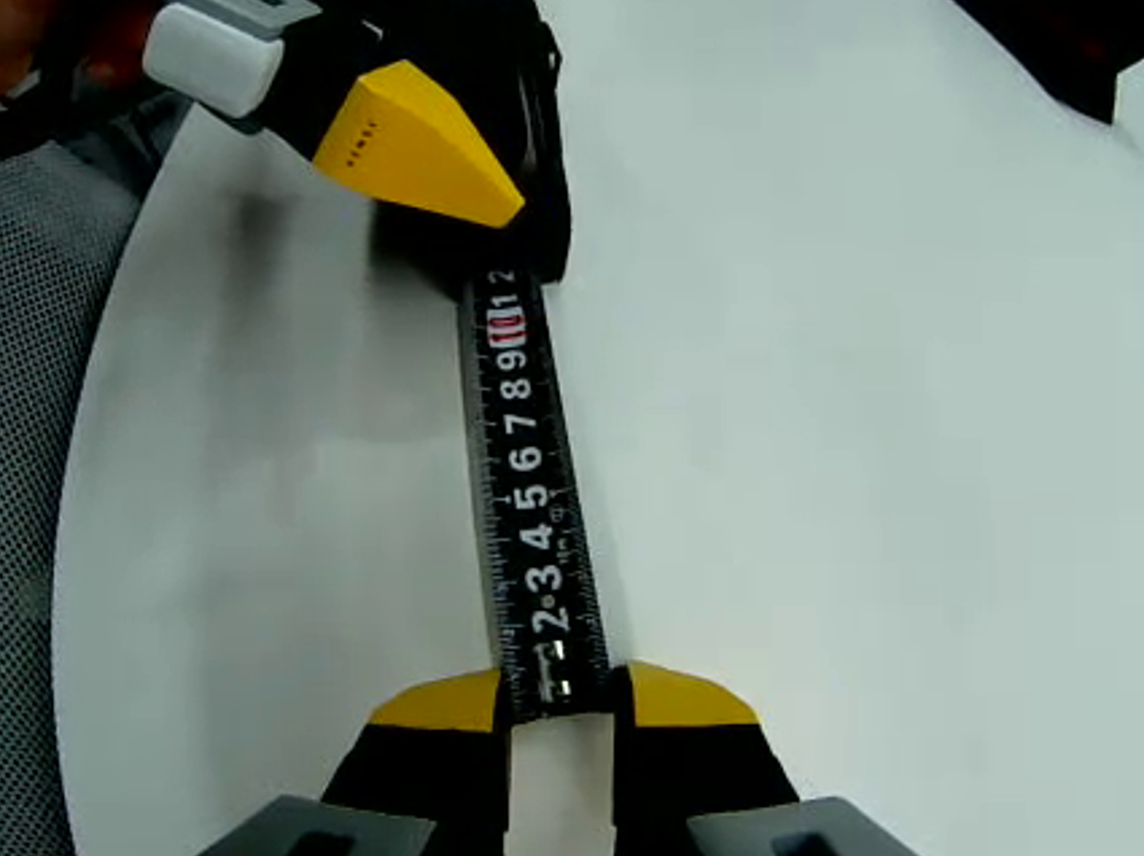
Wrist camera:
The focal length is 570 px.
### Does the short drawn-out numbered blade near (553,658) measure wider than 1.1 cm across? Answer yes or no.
Yes.

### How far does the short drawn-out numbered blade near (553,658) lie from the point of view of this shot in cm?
About 10.7 cm.

